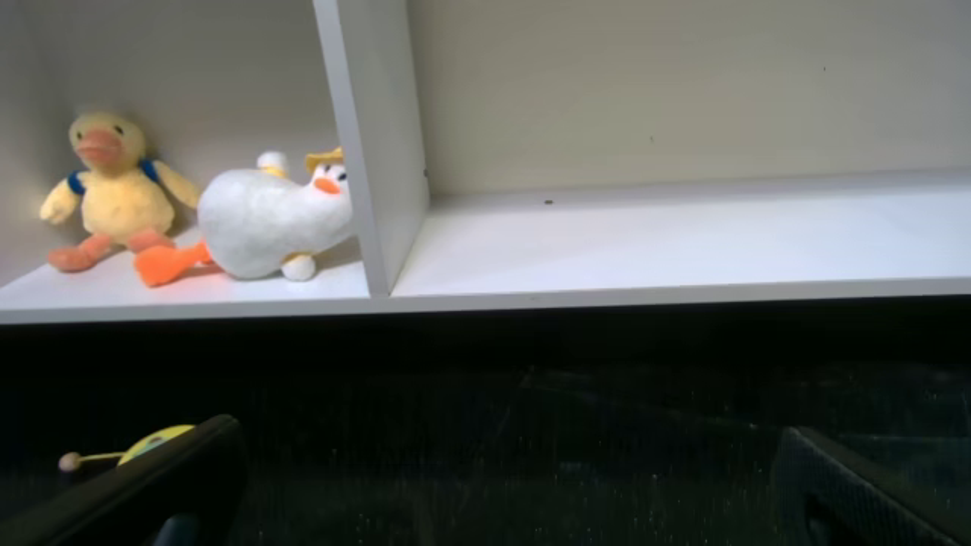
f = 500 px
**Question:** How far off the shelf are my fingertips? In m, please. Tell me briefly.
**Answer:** To bring its tips level with the shelf, the hand must descend 0.086 metres.

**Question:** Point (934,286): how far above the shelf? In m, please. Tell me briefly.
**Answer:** Point (934,286) is 0.000 metres above the shelf.

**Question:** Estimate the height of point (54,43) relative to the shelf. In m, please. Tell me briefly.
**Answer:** Relative to the shelf, the height of point (54,43) is 0.157 metres.

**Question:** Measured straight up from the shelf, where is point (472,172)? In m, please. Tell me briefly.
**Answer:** Point (472,172) is 0.021 metres above the shelf.

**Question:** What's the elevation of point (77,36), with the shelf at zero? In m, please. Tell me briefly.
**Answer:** Relative to the shelf, the height of point (77,36) is 0.162 metres.

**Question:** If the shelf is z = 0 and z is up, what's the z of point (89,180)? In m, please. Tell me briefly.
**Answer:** Measured up from the shelf, point (89,180) is at 0.057 metres.

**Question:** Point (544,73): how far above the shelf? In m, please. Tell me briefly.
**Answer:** Relative to the shelf, the height of point (544,73) is 0.106 metres.

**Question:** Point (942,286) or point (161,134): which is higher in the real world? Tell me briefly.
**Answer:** The one that's higher is point (161,134).

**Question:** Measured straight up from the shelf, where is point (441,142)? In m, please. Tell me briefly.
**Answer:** Relative to the shelf, the height of point (441,142) is 0.052 metres.

